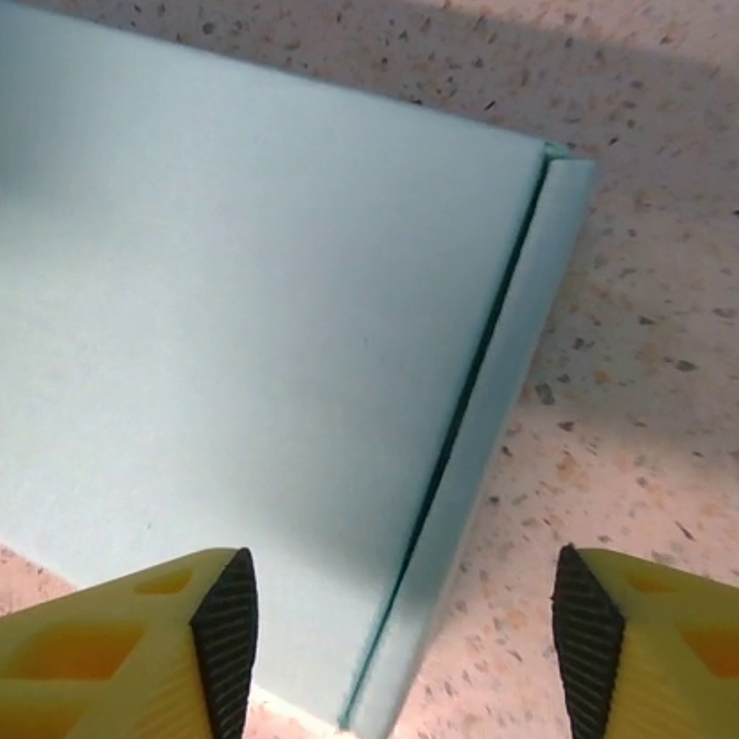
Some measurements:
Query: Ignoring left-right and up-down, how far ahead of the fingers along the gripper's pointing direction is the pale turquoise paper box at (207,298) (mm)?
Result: 46
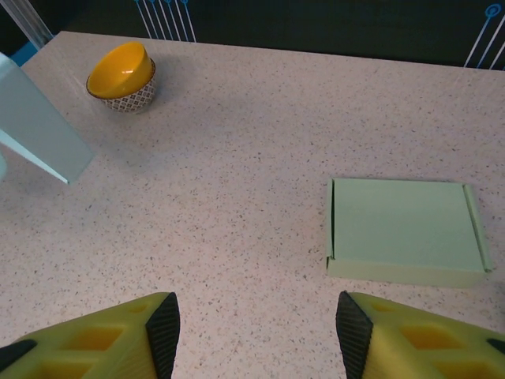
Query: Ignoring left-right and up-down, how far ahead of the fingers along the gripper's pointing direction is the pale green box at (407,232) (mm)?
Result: 201
